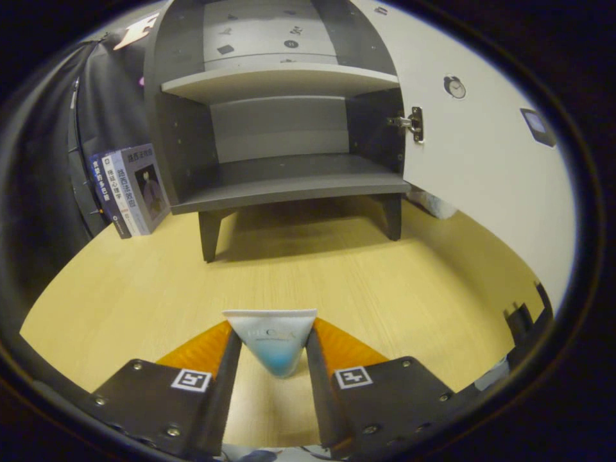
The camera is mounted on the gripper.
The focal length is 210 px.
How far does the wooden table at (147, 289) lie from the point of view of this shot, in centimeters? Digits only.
26.0
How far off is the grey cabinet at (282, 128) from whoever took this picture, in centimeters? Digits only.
45.1
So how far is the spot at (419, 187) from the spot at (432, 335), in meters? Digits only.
0.221
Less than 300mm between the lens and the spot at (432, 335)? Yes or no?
yes
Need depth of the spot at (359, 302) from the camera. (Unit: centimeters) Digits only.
25.5
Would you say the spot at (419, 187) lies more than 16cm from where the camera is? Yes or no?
yes
